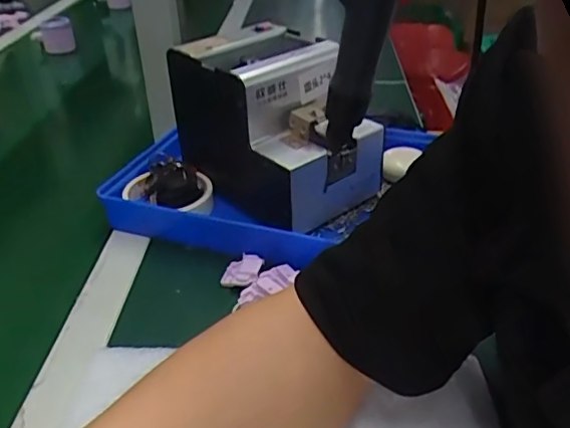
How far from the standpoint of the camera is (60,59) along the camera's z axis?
3.576 feet

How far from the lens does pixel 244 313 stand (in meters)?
0.345

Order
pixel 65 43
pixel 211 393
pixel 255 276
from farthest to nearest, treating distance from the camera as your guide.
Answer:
pixel 65 43 > pixel 255 276 > pixel 211 393

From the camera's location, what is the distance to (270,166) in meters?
0.498

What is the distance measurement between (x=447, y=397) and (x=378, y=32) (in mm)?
251

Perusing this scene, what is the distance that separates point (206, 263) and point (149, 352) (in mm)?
113

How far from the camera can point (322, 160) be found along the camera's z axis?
1.636 ft

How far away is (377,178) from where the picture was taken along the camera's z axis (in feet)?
1.849

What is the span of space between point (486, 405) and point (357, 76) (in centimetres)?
24.4

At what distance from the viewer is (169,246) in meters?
0.532

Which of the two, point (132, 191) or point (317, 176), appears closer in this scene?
point (317, 176)

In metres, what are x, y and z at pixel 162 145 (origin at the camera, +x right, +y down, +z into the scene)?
(-0.133, -0.074, 0.612)

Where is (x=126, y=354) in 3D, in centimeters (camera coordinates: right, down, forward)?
(-11.5, 10.2, 41.3)

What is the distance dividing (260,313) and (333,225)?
212 mm

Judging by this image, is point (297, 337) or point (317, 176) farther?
point (317, 176)

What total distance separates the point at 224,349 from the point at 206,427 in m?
0.045

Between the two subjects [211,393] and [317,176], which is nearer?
[211,393]

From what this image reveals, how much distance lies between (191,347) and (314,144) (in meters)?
0.239

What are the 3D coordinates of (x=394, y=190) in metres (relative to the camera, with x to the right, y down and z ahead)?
(0.066, -0.014, 0.340)

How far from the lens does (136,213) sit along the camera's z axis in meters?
0.532

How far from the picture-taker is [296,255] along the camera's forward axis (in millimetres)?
503

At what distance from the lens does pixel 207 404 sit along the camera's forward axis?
0.298m

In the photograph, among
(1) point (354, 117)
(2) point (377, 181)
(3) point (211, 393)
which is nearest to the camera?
(3) point (211, 393)
